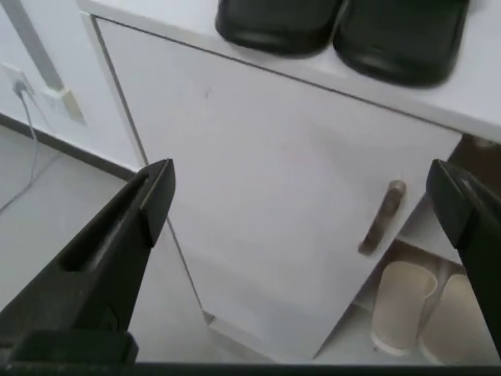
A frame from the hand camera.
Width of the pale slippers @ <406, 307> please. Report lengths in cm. Somewhere near 7.2cm.
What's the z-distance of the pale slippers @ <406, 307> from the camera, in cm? Its depth is about 53.9cm.
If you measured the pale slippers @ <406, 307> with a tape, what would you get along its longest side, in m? It comes to about 0.152m.
